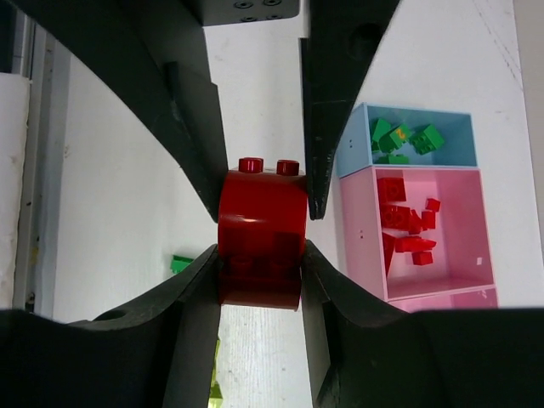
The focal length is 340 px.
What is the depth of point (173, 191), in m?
0.37
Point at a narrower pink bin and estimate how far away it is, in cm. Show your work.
Pixel: (461, 269)
Opposite edges: (345, 242), (486, 231)
Size in pixels = √((486 - 345)² + (242 - 231)²) = 141 px
Actual size ≈ 17.7 cm
Depth = focal length · actual size / size in pixels = 340 · 17.7 / 141 = 42.7 cm
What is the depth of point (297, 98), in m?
0.44
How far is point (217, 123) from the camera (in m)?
0.13
